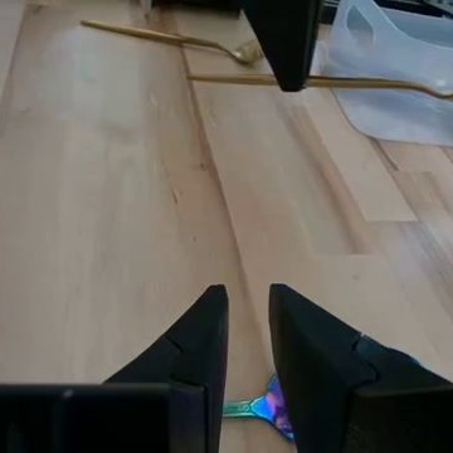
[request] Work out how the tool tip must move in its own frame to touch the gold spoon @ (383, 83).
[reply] right by 118 mm, up by 50 mm, forward by 236 mm
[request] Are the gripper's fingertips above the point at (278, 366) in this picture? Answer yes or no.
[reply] yes
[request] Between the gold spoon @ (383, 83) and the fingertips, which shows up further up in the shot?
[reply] the gold spoon @ (383, 83)
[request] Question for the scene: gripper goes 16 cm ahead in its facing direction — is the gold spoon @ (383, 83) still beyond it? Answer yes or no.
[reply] yes
